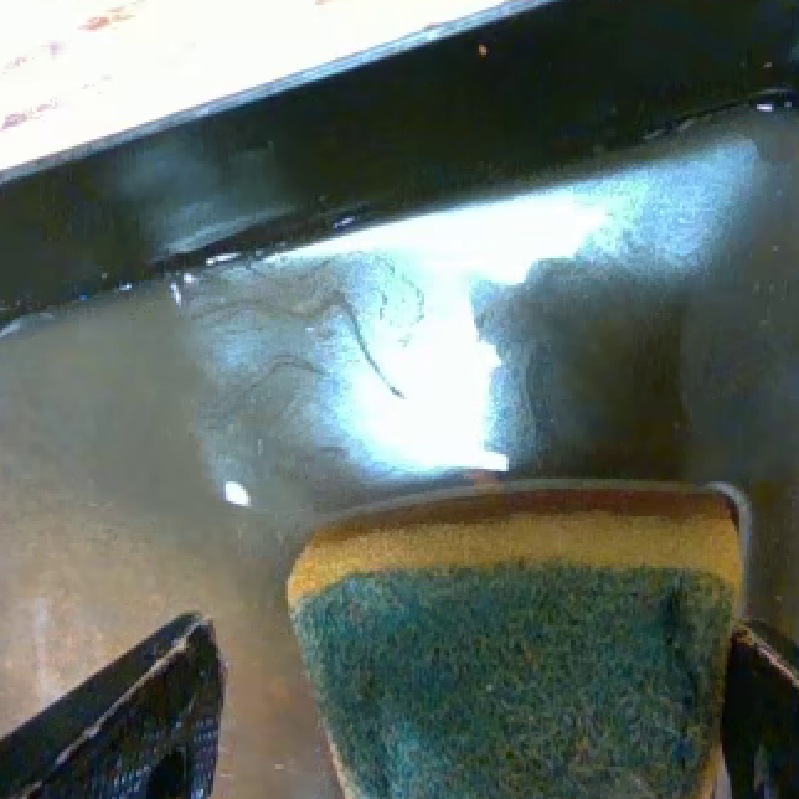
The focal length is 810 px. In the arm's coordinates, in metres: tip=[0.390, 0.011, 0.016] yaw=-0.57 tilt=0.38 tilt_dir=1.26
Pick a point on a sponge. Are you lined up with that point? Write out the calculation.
Sponge: pixel (514, 614)
Spot straight below the gripper: (465, 662)
Gap right in the picture ~ 0.006 m
Gap up in the picture ~ 0.009 m
Picture right, in the arm's axes = (cos(yaw), sin(yaw)) = (cos(-0.57), sin(-0.57)) = (0.842, -0.540)
Picture up, in the arm's axes = (-sin(yaw), cos(yaw)) = (0.540, 0.842)
Move = gap right * picture right + gap up * picture up = 0.006 * (0.842, -0.540) + 0.009 * (0.540, 0.842) = (0.010, 0.004) m
Target = tip + move = (0.390, 0.011) + (0.010, 0.004) = (0.400, 0.015) m
Length of the move = sqrt(0.010**2 + 0.004**2) = 0.011 m
Lined up (within 0.02 m)? 0.011 < 0.02, so yes
